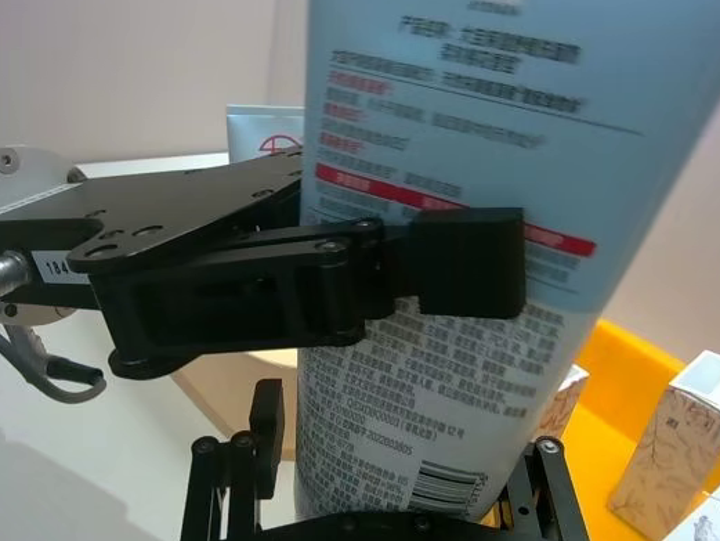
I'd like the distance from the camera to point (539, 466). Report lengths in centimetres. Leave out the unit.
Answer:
14.3
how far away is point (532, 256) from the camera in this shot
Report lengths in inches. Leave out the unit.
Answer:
3.5
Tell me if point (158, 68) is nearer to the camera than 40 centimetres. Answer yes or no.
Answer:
no
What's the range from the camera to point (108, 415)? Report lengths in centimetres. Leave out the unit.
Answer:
33.2
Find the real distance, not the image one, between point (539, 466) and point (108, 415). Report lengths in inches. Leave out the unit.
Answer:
11.1
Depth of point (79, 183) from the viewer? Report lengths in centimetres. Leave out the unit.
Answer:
16.8
